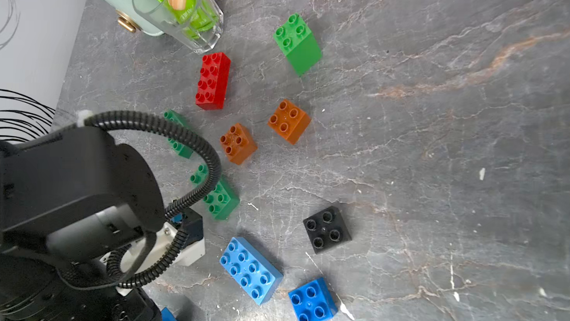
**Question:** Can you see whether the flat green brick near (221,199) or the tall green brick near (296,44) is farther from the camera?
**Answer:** The flat green brick.

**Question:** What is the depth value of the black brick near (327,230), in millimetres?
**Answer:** About 232 mm.

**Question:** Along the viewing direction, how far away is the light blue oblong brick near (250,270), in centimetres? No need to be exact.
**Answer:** About 26 cm.

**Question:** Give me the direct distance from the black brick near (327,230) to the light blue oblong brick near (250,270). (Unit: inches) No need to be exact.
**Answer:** About 3 in.

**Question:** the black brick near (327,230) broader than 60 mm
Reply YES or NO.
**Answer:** NO.

